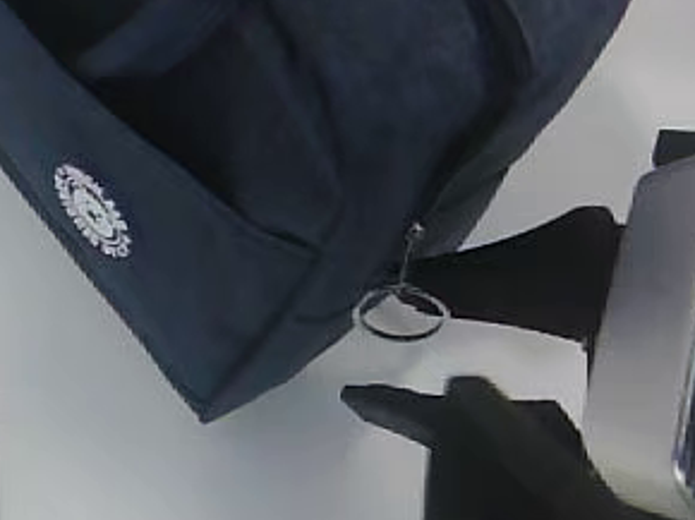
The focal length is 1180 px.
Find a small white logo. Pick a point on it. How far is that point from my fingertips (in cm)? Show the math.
Where the fingertips would meet: at (214, 463), depth ≈ 12.0 cm
Small white logo: at (82, 197), depth ≈ 32.0 cm
Ahead = object depth - fingertip depth = 32.0 - 12.0 = 20.0 cm
Right of the fingertips ≈ -3.2 cm
Down from the fingertips ≈ -2.0 cm
Total distance = √(ahead² + right² + down²) = √(20.0² + (-3.2)² + (-2.0)²) = 20.4 cm
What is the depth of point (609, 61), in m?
0.484
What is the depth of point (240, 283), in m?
0.295
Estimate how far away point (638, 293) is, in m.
0.245
